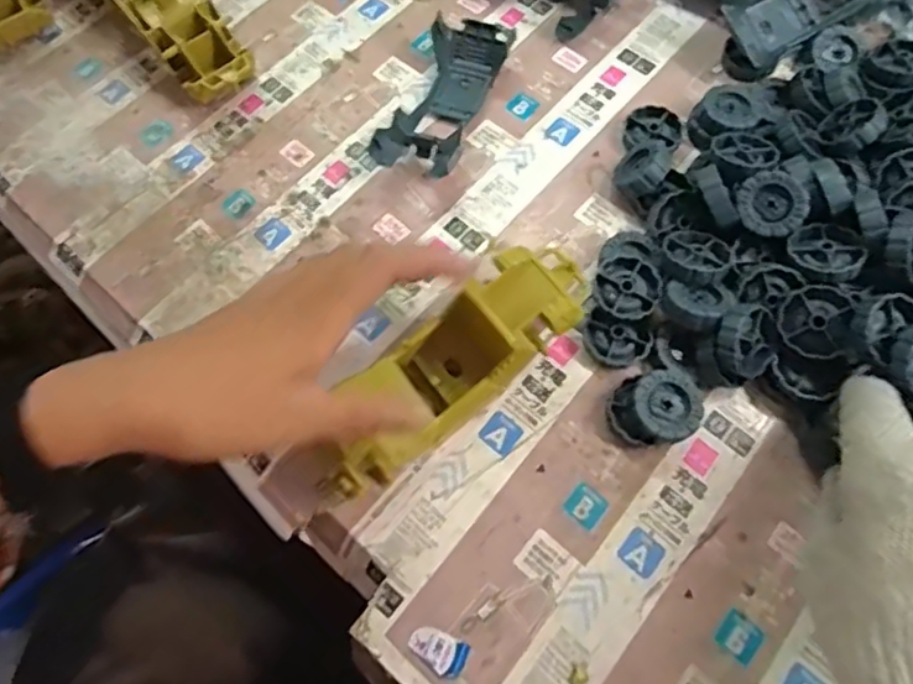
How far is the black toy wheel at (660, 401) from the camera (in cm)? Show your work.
Opposite edges: (606, 406), (703, 406)
Physical size: about 5.4 cm
Apparent size = 703 - 606 = 97 px
Focal length: about 700 px
Distance from the camera = focal length * physical size / apparent size = 700 * 5.4 / 97 = 39.0 cm
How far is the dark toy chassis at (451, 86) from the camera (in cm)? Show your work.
Opposite edges: (463, 19), (392, 165)
Physical size: about 11.3 cm
Apparent size = sqrt((463 - 392)^2 + (165 - 19)^2) = 162 px
Distance from the camera = focal length * physical size / apparent size = 700 * 11.3 / 162 = 48.8 cm
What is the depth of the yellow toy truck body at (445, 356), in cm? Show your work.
Opposite edges: (333, 480), (579, 267)
Physical size: about 17.7 cm
Apparent size = sqrt((579 - 333)^2 + (480 - 267)^2) = 325 px
Distance from the camera = focal length * physical size / apparent size = 700 * 17.7 / 325 = 38.1 cm
